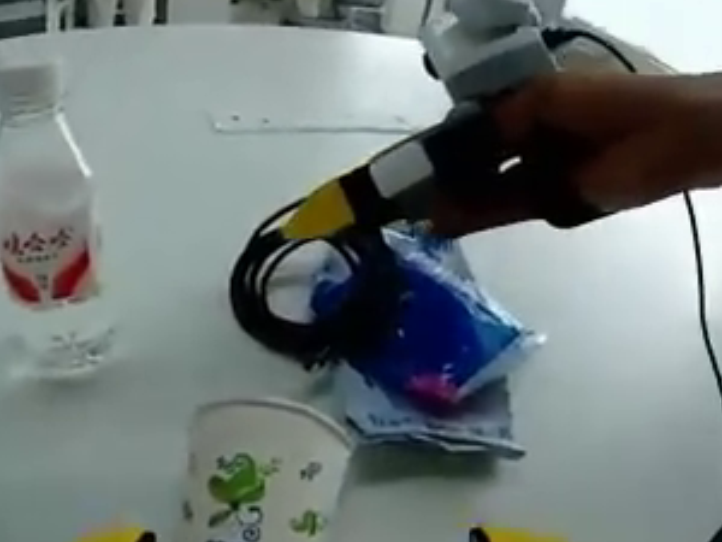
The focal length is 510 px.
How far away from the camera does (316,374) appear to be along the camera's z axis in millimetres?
297

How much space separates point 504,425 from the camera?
11.24 inches

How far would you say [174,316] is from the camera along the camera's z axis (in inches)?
12.12

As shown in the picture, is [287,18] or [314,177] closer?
[314,177]

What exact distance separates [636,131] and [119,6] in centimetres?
291.3

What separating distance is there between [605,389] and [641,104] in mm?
219

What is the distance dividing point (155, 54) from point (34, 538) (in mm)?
790

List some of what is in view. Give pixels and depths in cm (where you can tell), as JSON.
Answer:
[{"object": "water bottle", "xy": [44, 244]}, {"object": "paper cup", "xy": [263, 499], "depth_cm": 17.0}, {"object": "coiled black cable", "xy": [294, 261]}, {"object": "blue packet", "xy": [424, 323], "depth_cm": 31.3}]

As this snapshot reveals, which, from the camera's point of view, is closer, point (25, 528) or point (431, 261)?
point (25, 528)

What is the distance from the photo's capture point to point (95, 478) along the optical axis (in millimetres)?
208

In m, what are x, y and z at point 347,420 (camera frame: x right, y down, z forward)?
(-0.007, 0.083, 0.275)

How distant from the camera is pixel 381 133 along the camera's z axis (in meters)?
0.63

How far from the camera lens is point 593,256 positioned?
20.02 inches

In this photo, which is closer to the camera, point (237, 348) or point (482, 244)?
point (237, 348)

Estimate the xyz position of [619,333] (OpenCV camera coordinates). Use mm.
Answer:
(230, 51, 407)

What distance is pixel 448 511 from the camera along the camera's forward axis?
243mm

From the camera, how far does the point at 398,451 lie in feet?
0.88

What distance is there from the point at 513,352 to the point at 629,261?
325 millimetres
